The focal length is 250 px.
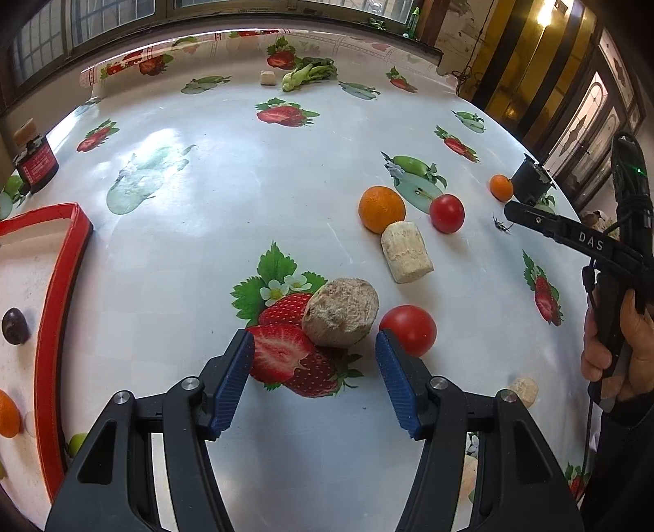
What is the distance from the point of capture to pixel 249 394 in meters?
0.116

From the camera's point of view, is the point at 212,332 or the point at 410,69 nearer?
the point at 212,332

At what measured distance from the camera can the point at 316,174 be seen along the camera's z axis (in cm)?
20.7

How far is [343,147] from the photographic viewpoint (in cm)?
23.9

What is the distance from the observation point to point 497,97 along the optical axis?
2.680 ft

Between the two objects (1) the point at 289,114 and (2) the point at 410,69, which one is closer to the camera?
(1) the point at 289,114

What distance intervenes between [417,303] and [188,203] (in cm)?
18.1

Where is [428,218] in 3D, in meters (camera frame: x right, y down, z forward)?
(0.102, -0.044, 0.204)

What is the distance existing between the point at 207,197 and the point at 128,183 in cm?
9.0

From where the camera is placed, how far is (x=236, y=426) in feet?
0.346

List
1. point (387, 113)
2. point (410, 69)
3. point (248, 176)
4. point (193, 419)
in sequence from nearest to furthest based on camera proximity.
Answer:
point (193, 419), point (248, 176), point (387, 113), point (410, 69)

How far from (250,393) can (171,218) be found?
133mm

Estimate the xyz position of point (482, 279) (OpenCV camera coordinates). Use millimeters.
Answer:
(143, 9, 180)

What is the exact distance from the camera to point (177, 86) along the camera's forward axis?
0.988 feet

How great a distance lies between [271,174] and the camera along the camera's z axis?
199mm

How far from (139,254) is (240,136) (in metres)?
0.155

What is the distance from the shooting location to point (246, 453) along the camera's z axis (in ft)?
0.323

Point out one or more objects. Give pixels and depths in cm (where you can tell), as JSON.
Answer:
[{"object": "foam cylinder", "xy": [406, 252], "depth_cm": 14.9}, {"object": "red tomato", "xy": [409, 328], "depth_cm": 12.2}, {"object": "dark plum", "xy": [15, 325]}, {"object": "small orange", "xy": [501, 187], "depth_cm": 24.2}, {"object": "red tray", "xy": [61, 287]}, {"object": "small dark jar", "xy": [35, 162]}]
